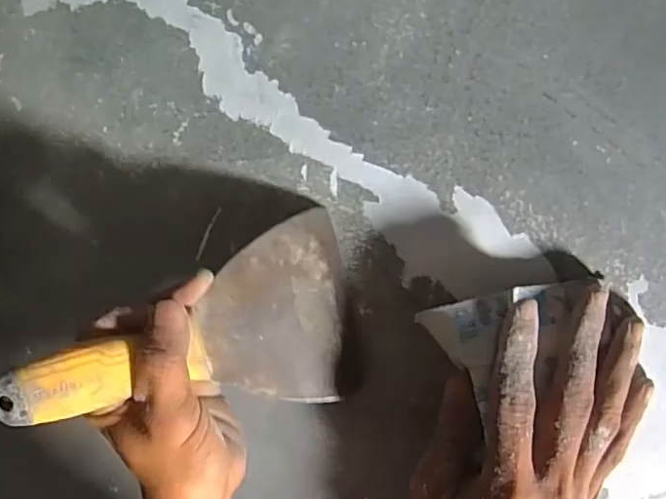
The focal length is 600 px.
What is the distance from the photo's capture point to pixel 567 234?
0.25 meters

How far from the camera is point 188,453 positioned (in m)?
0.26

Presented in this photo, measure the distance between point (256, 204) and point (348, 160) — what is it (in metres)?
0.06

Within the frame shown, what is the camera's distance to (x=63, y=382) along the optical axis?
0.24 metres

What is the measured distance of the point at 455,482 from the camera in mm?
249

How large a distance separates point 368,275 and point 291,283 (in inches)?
1.48

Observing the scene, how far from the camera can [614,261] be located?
0.24m

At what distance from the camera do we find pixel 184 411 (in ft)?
0.84

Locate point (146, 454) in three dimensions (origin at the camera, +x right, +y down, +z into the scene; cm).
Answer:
(-8.4, 9.5, 25.7)

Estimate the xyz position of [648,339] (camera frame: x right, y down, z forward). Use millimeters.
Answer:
(145, 37, 243)

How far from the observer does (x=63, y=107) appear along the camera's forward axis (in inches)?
13.34

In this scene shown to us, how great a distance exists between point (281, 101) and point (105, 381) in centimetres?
15.6

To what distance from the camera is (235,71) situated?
0.950 feet

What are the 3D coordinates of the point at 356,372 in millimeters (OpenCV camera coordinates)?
(13, 62, 304)

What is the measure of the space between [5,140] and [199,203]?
0.564 feet

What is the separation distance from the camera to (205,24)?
0.29m
